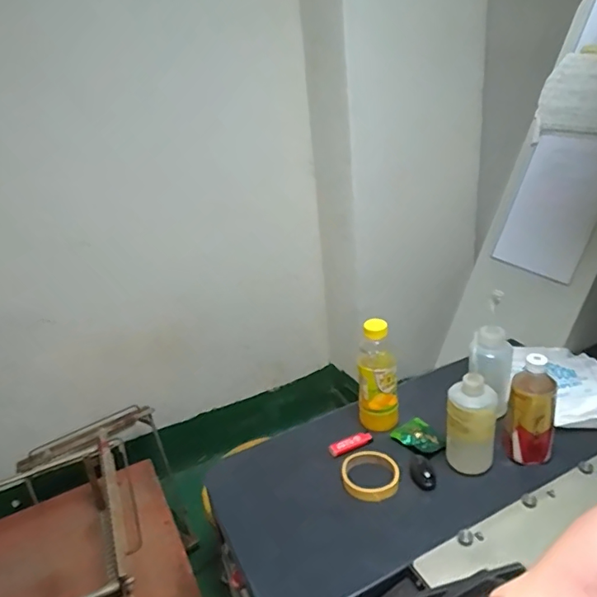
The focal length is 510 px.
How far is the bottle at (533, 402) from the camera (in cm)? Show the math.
Opposite edges: (535, 352), (526, 465)
Physical span ≈ 17.8 cm
Apparent span = sqrt((535 - 526)^2 + (465 - 352)^2) = 113 px
Depth = focal length * physical span / apparent span = 510 * 17.8 / 113 = 80.3 cm
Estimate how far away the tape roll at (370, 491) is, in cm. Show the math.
Opposite edges: (340, 476), (400, 476)
Physical span ≈ 9.8 cm
Apparent span = 400 - 340 = 60 px
Depth = focal length * physical span / apparent span = 510 * 9.8 / 60 = 83.3 cm
